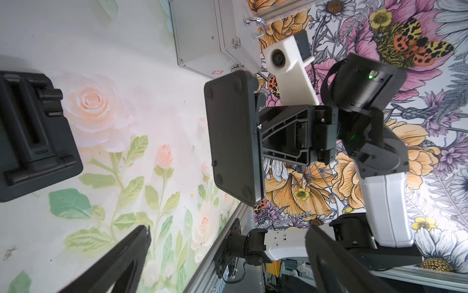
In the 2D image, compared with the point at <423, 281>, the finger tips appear higher.
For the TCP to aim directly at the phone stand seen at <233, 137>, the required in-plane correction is 0.00m to the right and 0.02m up.
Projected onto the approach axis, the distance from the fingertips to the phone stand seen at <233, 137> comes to 0.08m.
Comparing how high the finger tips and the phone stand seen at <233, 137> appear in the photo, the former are lower.
